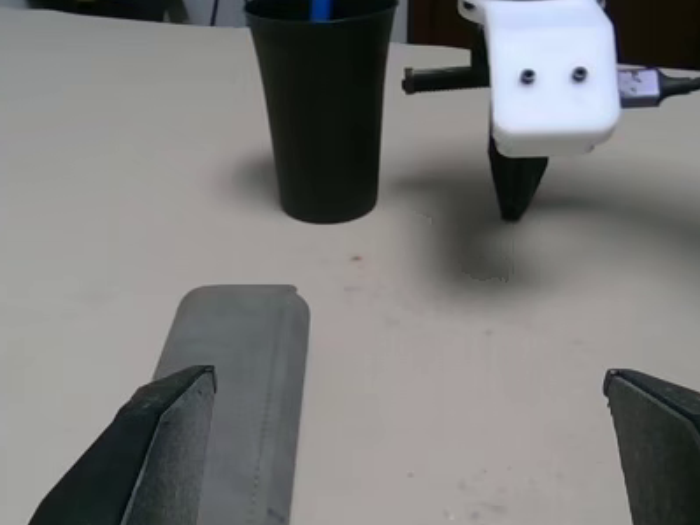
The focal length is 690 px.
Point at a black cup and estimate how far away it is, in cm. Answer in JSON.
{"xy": [321, 67], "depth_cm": 34.6}
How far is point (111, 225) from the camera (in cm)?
41.6
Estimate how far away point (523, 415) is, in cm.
27.4
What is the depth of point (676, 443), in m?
0.096
